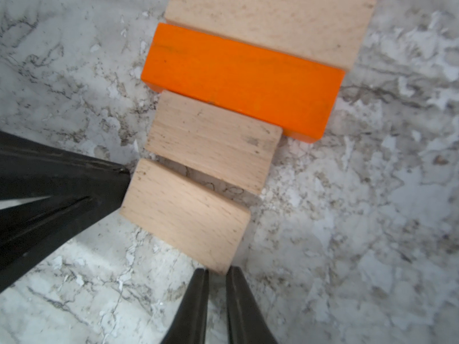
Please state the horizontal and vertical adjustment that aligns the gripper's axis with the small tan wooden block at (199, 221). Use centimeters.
left by 0.5 cm / up by 3.0 cm
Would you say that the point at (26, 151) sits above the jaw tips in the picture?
yes
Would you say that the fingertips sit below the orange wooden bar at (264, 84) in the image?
yes
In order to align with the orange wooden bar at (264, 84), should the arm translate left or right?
right
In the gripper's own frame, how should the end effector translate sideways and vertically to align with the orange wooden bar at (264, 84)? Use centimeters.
right by 2.3 cm / up by 8.2 cm
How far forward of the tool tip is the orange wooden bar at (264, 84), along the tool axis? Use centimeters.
2.7 cm
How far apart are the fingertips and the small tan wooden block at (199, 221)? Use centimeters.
3.1 cm
